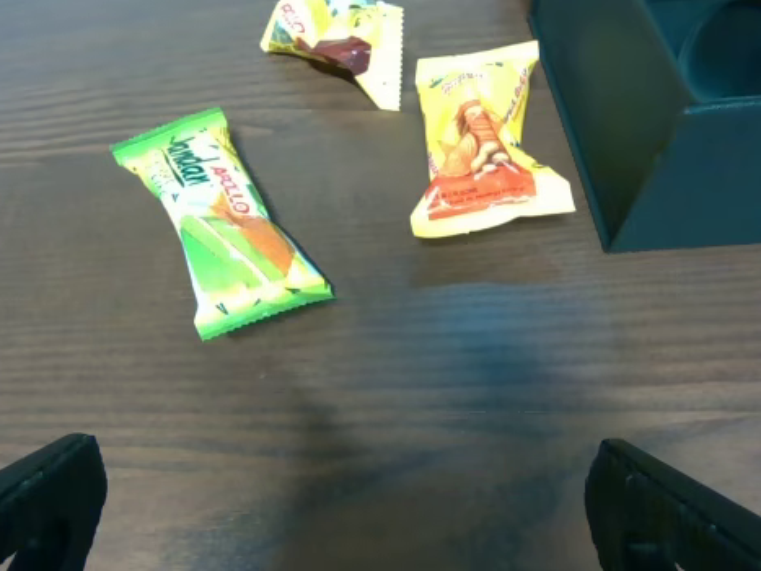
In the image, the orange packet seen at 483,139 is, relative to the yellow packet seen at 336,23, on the right.
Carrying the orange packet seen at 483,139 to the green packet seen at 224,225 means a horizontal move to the left in the frame.
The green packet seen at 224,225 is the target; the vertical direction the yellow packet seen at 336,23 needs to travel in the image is down.
